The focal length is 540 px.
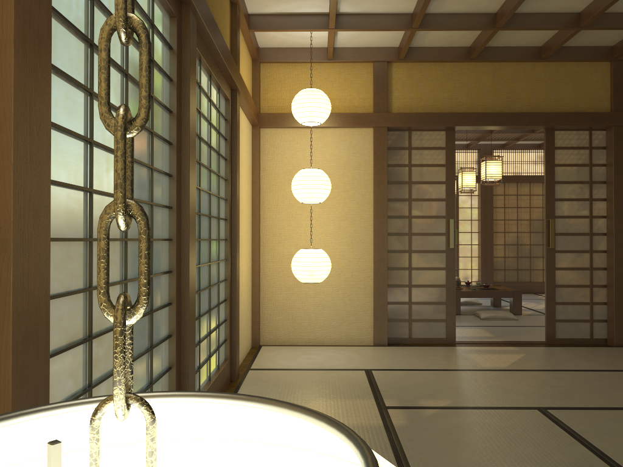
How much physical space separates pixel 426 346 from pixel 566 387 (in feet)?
5.44

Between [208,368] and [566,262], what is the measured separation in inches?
158

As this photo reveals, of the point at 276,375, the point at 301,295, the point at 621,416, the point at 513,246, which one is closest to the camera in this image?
the point at 621,416

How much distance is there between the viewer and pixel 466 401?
3580mm

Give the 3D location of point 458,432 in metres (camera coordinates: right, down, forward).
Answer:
(0.82, 1.11, 2.99)

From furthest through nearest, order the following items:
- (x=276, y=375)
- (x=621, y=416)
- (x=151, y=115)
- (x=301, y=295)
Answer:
(x=301, y=295)
(x=276, y=375)
(x=621, y=416)
(x=151, y=115)

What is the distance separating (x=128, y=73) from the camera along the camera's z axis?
6.40ft

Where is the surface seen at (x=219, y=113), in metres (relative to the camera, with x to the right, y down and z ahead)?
(-0.64, -0.84, 3.75)

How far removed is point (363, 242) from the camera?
553 centimetres

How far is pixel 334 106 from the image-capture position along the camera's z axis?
5.55m

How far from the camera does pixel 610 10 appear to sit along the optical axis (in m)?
4.61

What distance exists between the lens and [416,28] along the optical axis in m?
4.67

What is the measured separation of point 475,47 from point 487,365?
3.02 metres

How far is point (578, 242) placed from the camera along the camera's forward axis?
222 inches

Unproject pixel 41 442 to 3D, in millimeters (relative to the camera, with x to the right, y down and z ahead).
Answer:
(-143, 111, 285)

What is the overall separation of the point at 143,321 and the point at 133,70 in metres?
0.97

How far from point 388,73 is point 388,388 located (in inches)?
127

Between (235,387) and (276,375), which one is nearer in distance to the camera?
(235,387)

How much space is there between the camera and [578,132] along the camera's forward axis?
5641 millimetres

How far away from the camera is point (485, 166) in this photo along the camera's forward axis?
700 centimetres

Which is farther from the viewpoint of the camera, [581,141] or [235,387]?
[581,141]

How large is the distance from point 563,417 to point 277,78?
4022 mm

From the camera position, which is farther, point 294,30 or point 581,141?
point 581,141
